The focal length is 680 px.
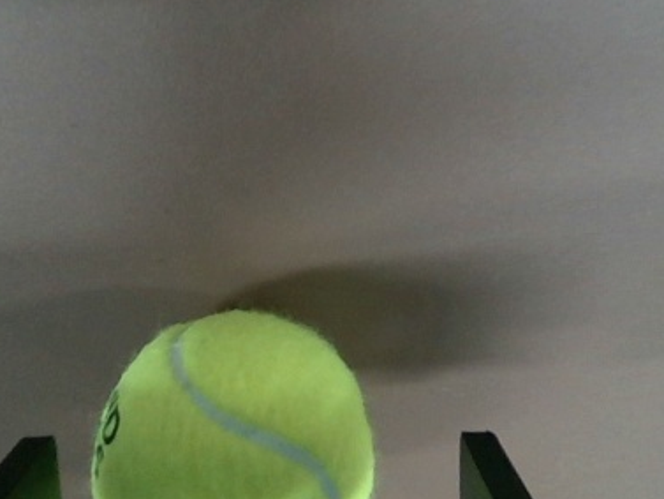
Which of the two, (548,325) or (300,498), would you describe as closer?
(300,498)

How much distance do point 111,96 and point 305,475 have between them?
9.6 centimetres

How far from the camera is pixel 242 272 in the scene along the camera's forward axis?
0.183m

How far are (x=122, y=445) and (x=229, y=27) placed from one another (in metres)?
0.094

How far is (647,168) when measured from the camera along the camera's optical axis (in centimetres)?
16.6

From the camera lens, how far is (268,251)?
0.588 feet

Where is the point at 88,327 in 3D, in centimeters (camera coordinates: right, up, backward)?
(-6.9, -2.2, -19.3)

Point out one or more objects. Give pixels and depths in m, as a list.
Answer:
- ball [233,461]: 0.143 m

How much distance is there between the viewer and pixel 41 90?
0.157 meters

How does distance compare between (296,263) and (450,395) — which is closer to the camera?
(296,263)

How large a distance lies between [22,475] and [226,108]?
8.9 cm

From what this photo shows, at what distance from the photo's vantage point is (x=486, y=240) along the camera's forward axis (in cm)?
17.7

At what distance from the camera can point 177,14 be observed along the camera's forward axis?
0.485ft

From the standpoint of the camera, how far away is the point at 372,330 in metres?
0.193

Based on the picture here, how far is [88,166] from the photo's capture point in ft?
0.548

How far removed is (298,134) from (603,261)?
0.086 metres

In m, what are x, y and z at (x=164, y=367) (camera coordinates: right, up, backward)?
(-0.038, -0.026, -0.153)

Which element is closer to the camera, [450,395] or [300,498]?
[300,498]
